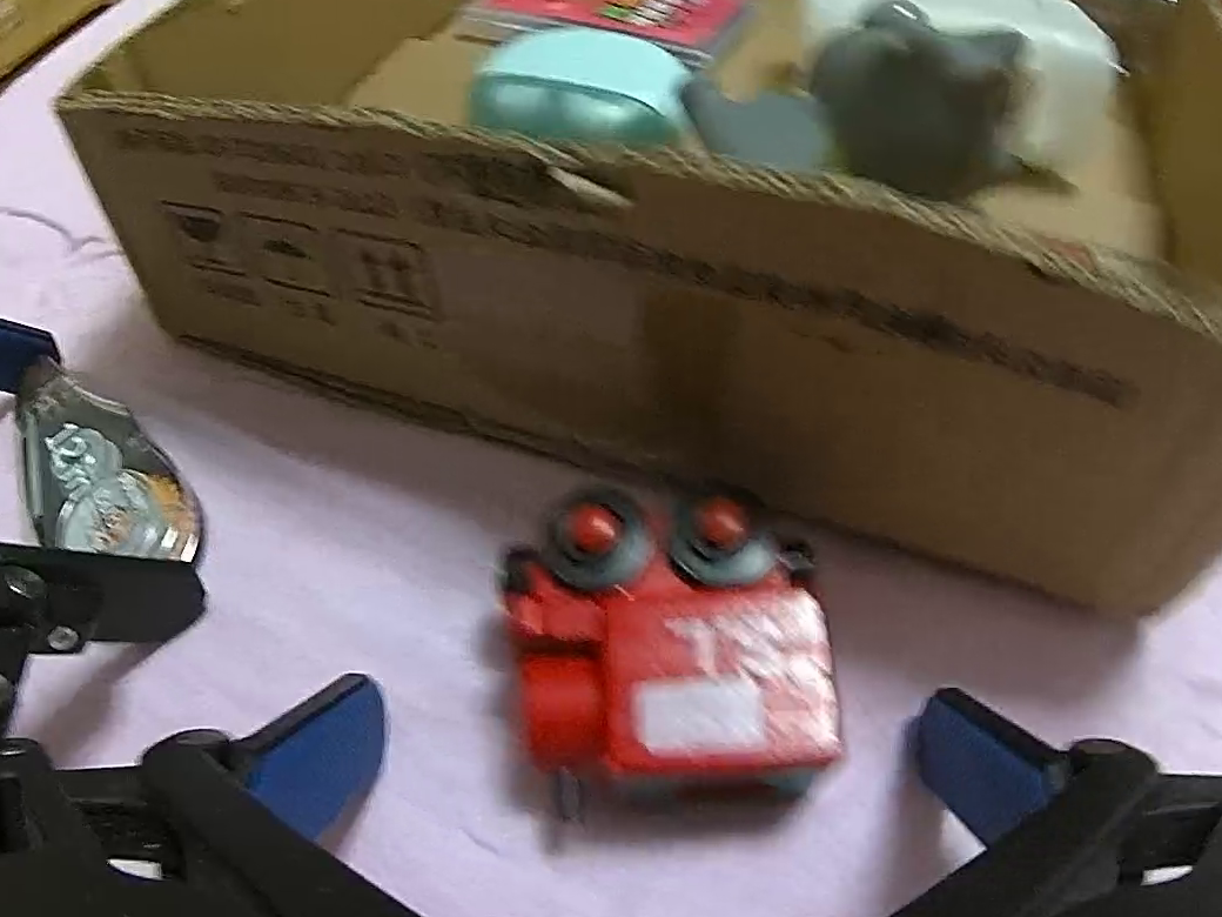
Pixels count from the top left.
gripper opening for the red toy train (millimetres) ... 51
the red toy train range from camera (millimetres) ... 130
